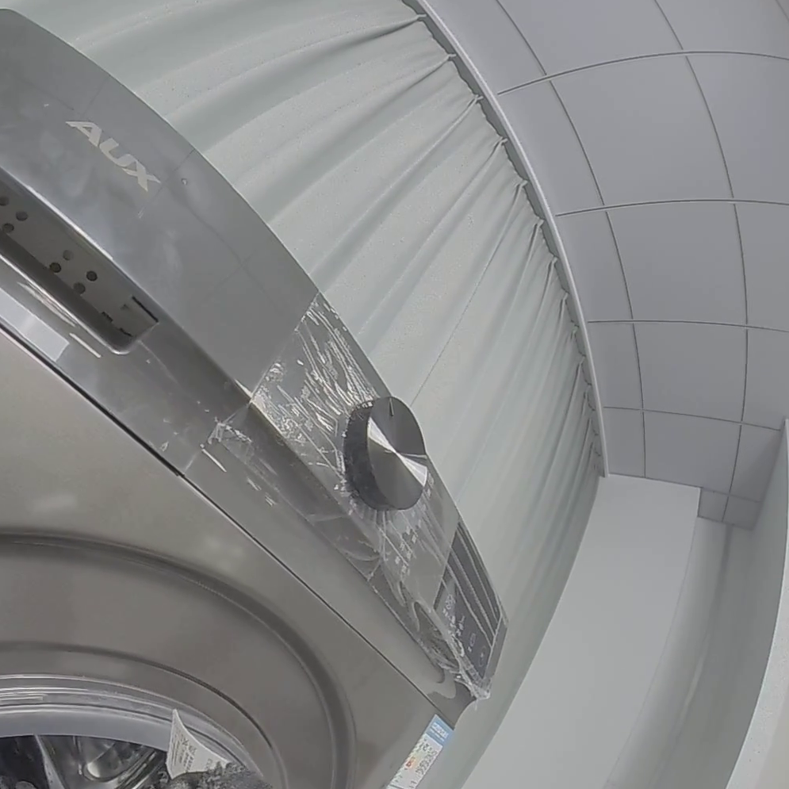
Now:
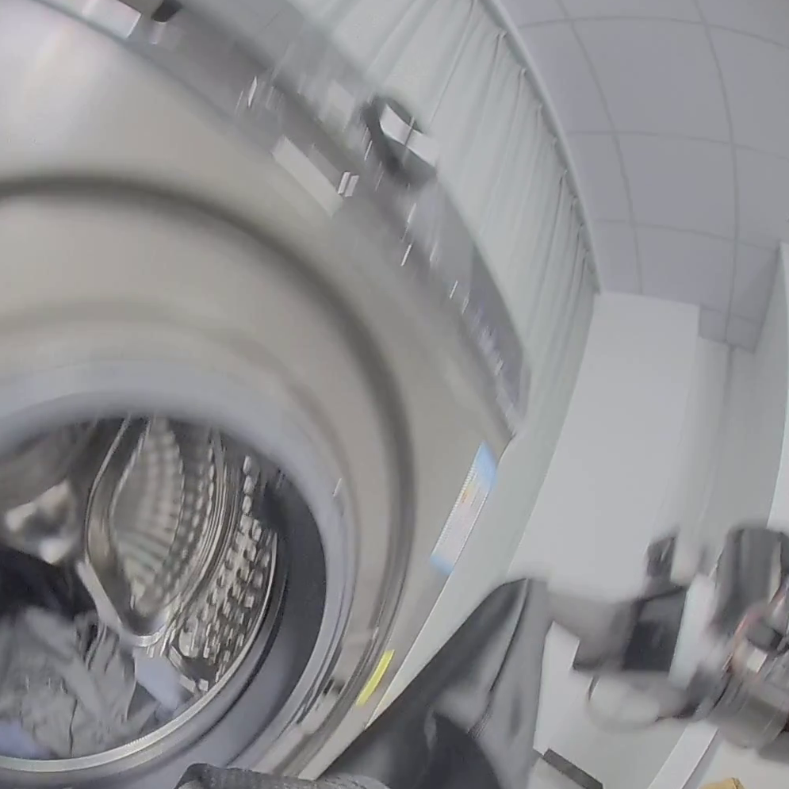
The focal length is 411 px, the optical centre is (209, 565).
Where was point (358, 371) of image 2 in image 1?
[299, 683]
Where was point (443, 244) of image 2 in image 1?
[417, 550]
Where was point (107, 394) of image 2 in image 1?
[36, 720]
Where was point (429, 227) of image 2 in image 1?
[403, 540]
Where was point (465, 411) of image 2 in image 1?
[418, 695]
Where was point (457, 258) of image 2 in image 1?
[434, 560]
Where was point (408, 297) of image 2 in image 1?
[367, 613]
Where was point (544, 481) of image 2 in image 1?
[534, 669]
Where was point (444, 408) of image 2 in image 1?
[393, 699]
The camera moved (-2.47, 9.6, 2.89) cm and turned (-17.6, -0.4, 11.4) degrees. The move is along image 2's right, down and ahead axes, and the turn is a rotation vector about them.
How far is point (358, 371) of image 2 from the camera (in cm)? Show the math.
Match in image 1: (299, 683)
Lens distortion: too large to triangulate
Estimated depth ~ 21.5 cm
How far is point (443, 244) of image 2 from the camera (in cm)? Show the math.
Match in image 1: (417, 550)
Lens distortion: too large to triangulate
Estimated depth ~ 19.4 cm
